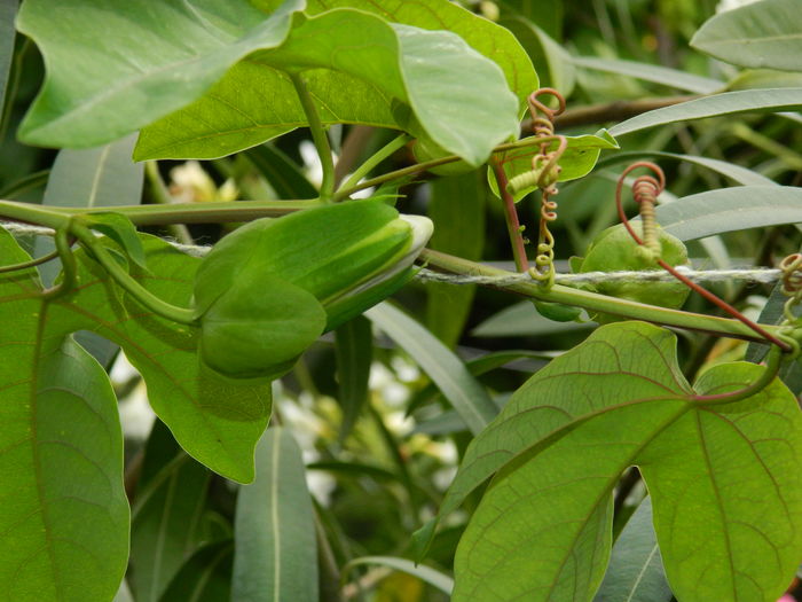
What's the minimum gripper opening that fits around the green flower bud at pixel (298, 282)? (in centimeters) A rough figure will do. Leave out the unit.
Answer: 3
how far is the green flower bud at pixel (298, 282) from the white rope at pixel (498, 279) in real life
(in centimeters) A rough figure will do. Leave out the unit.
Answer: 6
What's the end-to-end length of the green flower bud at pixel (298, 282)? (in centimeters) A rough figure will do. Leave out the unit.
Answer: 5
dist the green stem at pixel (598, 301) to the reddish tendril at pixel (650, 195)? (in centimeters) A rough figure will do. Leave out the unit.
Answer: 3
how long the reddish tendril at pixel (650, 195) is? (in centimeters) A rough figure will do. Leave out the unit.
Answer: 6
